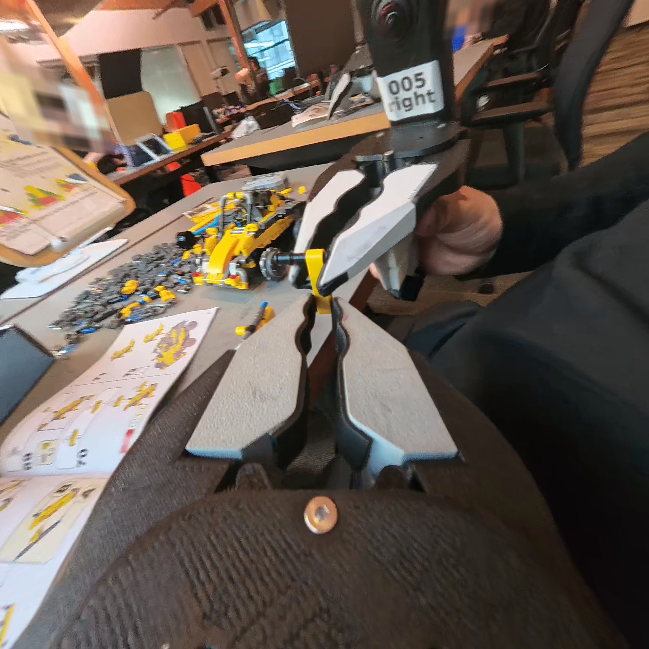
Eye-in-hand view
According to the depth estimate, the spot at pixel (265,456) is 67 mm from the camera.
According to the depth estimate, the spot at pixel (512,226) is 241 mm from the camera.
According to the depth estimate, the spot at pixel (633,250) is 119 mm from the camera.
